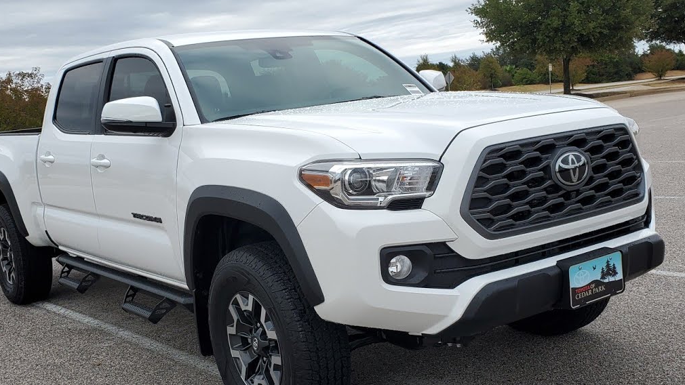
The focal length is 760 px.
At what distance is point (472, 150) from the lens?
117 inches

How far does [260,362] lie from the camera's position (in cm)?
358

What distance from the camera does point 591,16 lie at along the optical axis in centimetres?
3721

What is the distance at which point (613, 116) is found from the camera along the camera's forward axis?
3497 mm

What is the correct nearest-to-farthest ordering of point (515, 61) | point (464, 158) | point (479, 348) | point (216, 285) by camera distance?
1. point (464, 158)
2. point (216, 285)
3. point (479, 348)
4. point (515, 61)

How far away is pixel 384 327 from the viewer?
3076 millimetres

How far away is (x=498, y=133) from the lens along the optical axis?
10.0ft

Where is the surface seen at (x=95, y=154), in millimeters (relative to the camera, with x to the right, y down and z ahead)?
(-1530, -233, 4653)

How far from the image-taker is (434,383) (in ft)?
13.2

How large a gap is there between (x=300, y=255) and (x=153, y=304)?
301 centimetres

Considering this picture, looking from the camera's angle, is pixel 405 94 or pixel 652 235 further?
pixel 405 94

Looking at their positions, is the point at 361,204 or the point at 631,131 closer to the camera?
the point at 361,204

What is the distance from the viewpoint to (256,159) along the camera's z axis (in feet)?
11.0

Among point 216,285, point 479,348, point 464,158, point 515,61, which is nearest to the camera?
point 464,158

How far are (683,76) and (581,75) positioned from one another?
6821 mm

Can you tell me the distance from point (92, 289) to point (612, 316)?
436 centimetres

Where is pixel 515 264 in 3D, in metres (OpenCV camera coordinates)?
(0.71, 0.29, 3.15)

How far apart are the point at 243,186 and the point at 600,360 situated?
2218mm

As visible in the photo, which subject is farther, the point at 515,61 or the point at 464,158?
the point at 515,61

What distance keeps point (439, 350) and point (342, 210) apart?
75.0 inches

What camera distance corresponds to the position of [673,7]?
49.4 metres

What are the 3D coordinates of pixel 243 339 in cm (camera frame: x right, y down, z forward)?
(-48, 71, 364)

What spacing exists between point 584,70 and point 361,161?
53683 millimetres
